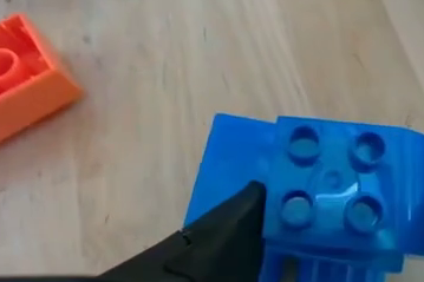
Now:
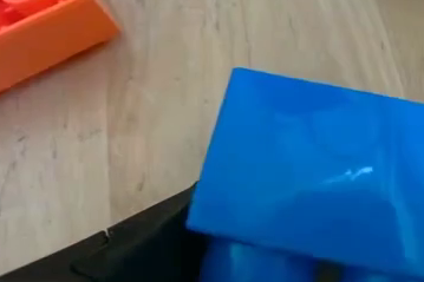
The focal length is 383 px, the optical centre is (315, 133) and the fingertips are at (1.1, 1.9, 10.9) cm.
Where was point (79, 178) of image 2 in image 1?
[54, 218]
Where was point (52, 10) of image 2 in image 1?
[26, 84]
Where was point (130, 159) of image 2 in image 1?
[97, 198]
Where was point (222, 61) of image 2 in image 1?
[169, 110]
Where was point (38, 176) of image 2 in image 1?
[18, 219]
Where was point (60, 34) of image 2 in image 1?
[33, 102]
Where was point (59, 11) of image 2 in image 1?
[32, 84]
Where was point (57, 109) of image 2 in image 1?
[31, 161]
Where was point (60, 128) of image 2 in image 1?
[35, 176]
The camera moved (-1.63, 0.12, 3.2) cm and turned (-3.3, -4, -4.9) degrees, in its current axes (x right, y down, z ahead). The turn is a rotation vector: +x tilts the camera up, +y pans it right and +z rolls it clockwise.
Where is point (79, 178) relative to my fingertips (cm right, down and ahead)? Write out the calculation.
In image 1: (54, 218)
Lens distortion: small, but the parallax is too slight for a reliable depth
Depth by eye ≈ 11.4 cm
Right of the camera = (x - centre x) × depth / focal length = (79 - 315) × 11.4 / 383 = -7.0 cm
Down from the camera = (y - centre y) × depth / focal length = (178 - 133) × 11.4 / 383 = 1.3 cm
From the fingertips = (right, down, depth) - fingertips = (-7.0, 1.3, 11.4) - (1.1, 1.9, 10.9) = (-8.1, -0.6, 0.5) cm
Between the fingers? no
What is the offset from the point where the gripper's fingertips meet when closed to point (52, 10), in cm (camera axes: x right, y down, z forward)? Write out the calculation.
In image 1: (26, 84)
Lens distortion: small
Without the rotation = (26, 84) rotated by (3.3, 4, 4.9) degrees = (69, 42)
Parallax in y = 42 - 10 = 32 px
Pixels from centre = 42 - 133 = -91 px
Depth = (focal length × move down - pixels from centre × move ahead) / parallax = (383 × 0.12 - (-91) × 3.2) / 32 = (45.96 - (-291.2)) / 32 = 337.16 / 32 = 10.5 cm
Right of the camera = (x - centre x) × depth / focal length = (52 - 315) × 10.5 / 383 = -7.2 cm
Down from the camera = (y - centre y) × depth / focal length = (10 - 133) × 10.5 / 383 = -3.4 cm
From the fingertips = (right, down, depth) - fingertips = (-7.2, -3.4, 10.5) - (1.1, 1.9, 10.9) = (-8.3, -5.3, -0.4) cm
Between the fingers? no
